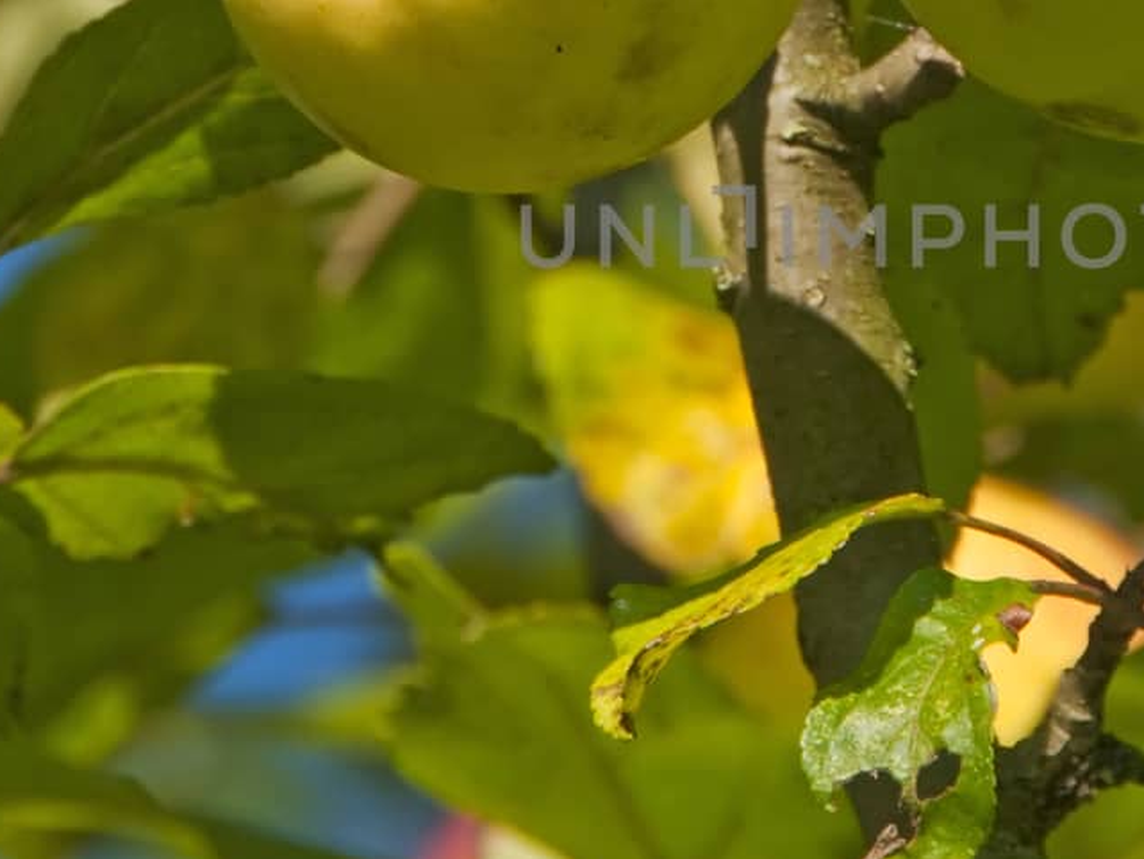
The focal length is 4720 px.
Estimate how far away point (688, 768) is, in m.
0.593
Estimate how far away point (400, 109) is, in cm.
44.2
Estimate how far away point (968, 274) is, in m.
0.568
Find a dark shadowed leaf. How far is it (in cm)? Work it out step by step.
Location: (254, 454)
Edges: (8, 465), (539, 449)
Span in pixels = sqrt((539 - 8)^2 + (465 - 449)^2) = 531 px
Real span: about 6.0 cm
Depth = focal length * real span / span in pixels = 4720 * 6.0 / 531 = 53.3 cm
